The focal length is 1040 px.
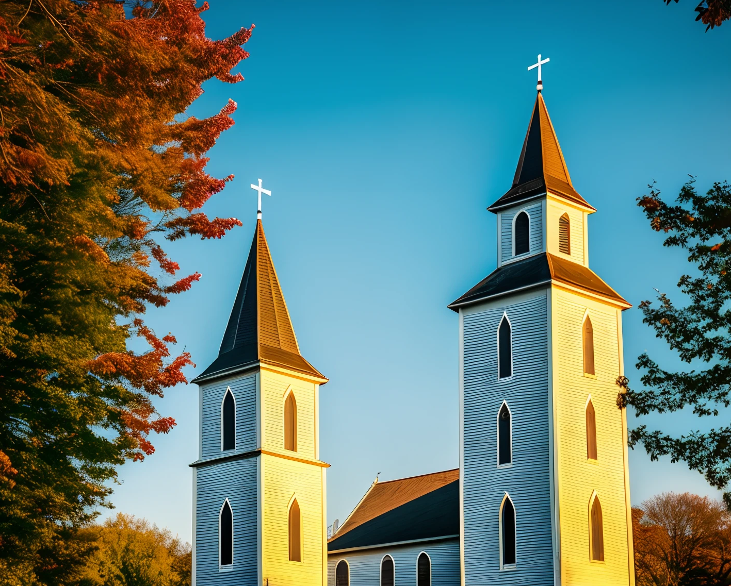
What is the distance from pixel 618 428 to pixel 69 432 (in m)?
18.6

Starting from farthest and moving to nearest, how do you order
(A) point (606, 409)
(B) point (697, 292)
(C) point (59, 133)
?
(A) point (606, 409) → (B) point (697, 292) → (C) point (59, 133)

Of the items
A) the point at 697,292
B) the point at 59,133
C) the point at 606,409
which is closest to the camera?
the point at 59,133

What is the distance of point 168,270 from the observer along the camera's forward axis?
88.1ft

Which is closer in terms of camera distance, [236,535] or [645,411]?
[645,411]

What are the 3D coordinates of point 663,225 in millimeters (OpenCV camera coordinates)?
(8599, -1949, 29991)

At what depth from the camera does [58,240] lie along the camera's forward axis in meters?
23.9

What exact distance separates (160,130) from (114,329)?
5083 mm

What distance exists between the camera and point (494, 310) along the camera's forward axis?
3614 cm

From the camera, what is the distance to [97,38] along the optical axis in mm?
22841

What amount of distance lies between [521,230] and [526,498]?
10.2 m

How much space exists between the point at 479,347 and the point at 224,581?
13.3 meters

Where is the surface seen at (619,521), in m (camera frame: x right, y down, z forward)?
(8.41, 7.57, 34.37)

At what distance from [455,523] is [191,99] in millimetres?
19857

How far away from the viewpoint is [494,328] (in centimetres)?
3598

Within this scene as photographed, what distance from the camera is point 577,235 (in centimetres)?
3851

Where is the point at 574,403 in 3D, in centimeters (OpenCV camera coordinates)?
(684, 362, 3397)

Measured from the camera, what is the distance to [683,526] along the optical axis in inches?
2461

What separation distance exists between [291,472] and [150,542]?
4263 centimetres

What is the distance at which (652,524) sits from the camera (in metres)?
65.1

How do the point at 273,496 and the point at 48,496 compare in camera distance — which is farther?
the point at 273,496

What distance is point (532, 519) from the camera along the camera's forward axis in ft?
107
